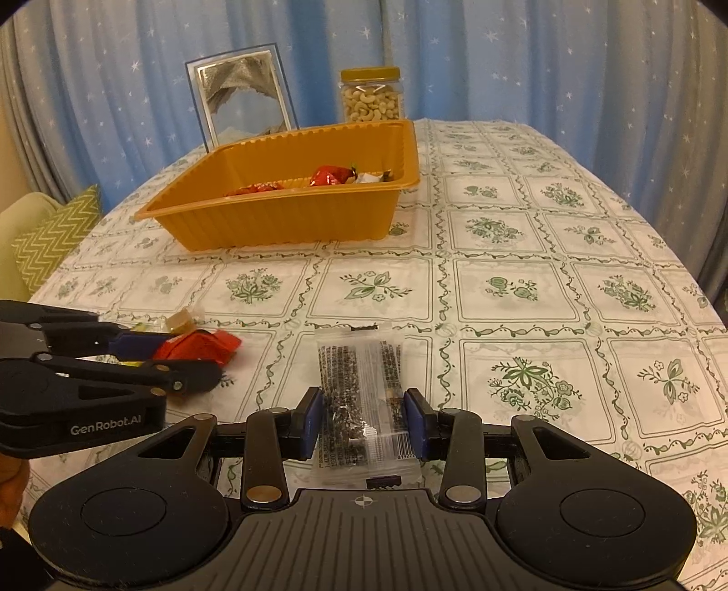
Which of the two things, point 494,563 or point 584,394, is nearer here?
point 494,563

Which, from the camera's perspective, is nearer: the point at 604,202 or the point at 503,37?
the point at 604,202

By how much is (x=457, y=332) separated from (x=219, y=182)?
36.6cm

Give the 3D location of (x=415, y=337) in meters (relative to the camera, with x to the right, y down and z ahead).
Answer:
(0.032, 0.014, 0.207)

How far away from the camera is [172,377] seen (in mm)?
150

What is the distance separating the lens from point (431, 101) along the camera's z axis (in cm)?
70.7

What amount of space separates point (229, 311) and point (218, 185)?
243mm

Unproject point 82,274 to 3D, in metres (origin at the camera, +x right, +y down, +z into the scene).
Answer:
(-0.376, -0.053, 0.339)

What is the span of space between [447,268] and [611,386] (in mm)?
149

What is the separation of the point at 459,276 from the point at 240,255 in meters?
0.20

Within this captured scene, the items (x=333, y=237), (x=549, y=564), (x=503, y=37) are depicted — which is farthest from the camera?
(x=503, y=37)

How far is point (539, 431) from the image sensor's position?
3.03 inches

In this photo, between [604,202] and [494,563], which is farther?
[604,202]

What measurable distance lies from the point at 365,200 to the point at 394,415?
0.18 metres

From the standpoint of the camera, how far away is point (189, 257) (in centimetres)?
32.1

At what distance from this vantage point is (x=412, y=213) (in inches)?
12.87

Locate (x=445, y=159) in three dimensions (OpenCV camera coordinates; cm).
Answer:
(11.7, -22.1, 44.0)

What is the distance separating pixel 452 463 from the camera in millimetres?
68

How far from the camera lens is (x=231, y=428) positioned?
8.6 cm

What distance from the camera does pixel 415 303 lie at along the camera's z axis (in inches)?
9.03

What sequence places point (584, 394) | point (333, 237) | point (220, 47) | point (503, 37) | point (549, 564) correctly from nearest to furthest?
point (549, 564) → point (584, 394) → point (333, 237) → point (503, 37) → point (220, 47)

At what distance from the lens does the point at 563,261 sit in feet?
0.81

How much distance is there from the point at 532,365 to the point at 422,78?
2.543 feet
